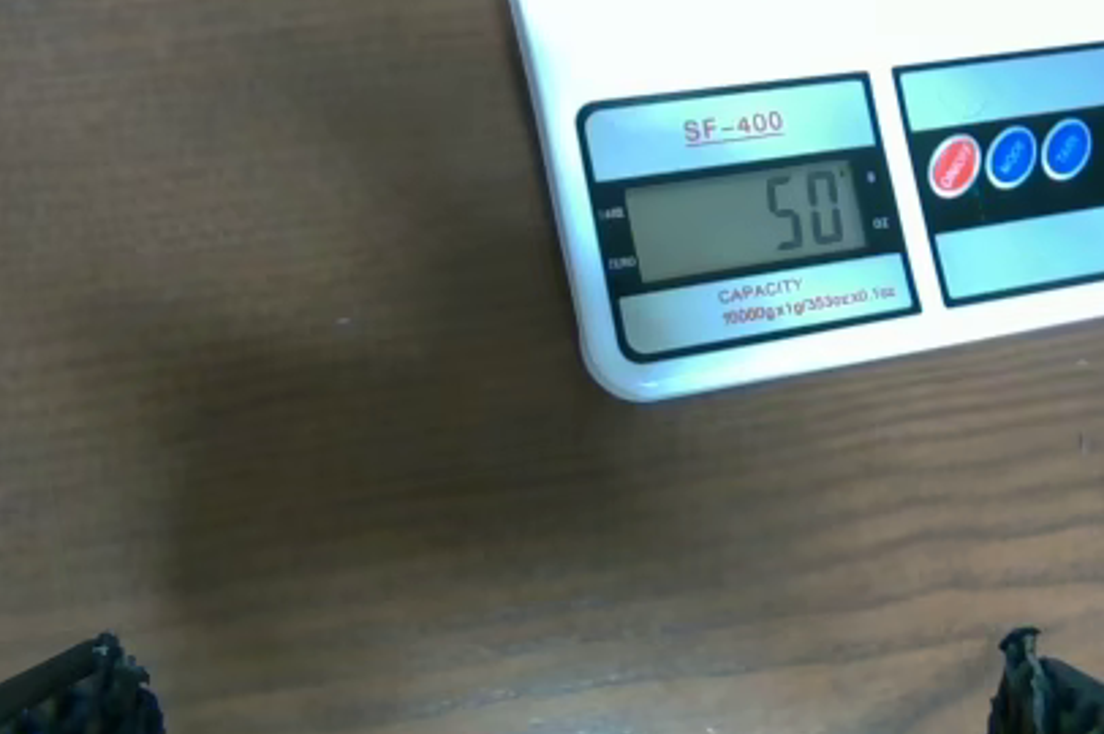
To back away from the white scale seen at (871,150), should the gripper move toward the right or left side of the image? left
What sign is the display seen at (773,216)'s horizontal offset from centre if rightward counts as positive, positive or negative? positive
